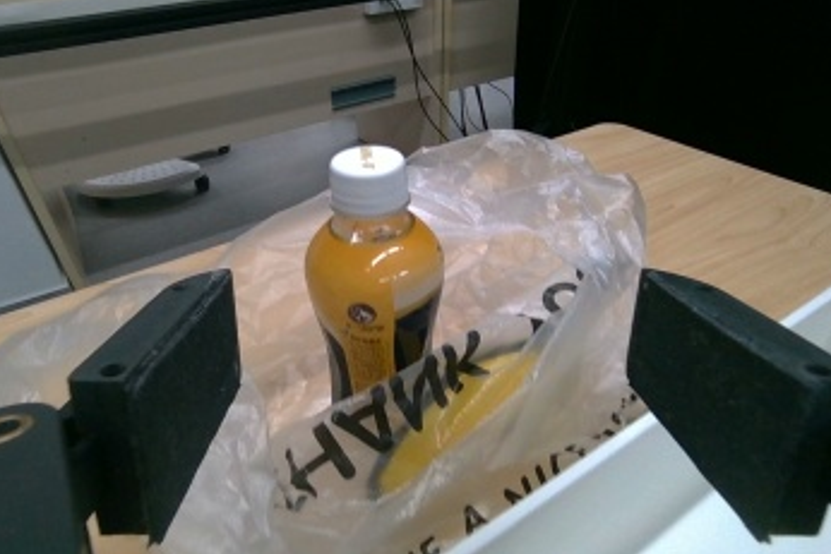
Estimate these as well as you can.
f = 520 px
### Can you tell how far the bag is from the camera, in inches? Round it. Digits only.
8

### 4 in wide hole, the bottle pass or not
Yes

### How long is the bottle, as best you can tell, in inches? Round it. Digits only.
4

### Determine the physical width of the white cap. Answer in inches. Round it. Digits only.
1

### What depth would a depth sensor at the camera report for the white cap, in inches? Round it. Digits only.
8

